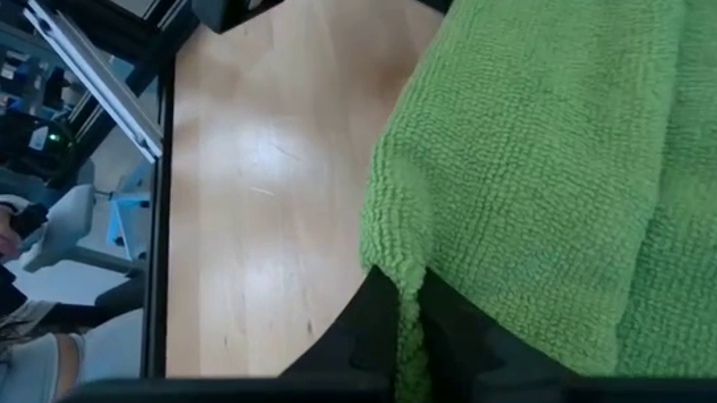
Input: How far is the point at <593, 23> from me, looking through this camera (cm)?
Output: 13.1 centimeters
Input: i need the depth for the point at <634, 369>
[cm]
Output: 10.1 centimeters
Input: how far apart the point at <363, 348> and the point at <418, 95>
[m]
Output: 0.084 meters
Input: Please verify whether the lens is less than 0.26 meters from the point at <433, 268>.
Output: yes
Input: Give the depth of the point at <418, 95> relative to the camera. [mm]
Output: 125 millimeters
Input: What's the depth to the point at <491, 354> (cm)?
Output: 6.1 centimeters
